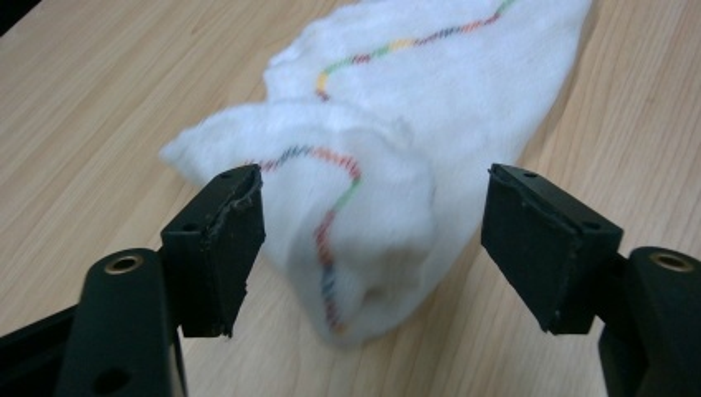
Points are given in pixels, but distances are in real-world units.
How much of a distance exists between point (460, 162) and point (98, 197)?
0.620 feet

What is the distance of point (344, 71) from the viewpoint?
0.17 meters

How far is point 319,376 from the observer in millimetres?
132

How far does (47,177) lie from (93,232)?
0.196 feet

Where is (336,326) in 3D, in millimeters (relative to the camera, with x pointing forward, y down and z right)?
(133, 47, -5)

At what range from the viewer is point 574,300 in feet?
0.25

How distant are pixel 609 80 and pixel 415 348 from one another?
0.476ft

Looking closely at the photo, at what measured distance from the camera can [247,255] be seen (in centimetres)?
8.7

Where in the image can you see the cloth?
[389,124]

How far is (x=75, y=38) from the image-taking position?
270 millimetres

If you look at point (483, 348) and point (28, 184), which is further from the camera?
point (28, 184)

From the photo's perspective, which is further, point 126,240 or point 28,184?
point 28,184

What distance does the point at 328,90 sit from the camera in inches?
6.73

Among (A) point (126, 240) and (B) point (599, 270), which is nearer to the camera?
(B) point (599, 270)

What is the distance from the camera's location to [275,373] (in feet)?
0.45

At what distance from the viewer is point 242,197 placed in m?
0.09

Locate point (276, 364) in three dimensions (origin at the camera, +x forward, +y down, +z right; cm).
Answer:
(13.7, 6.3, -2.8)

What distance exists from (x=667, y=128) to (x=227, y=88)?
215 millimetres
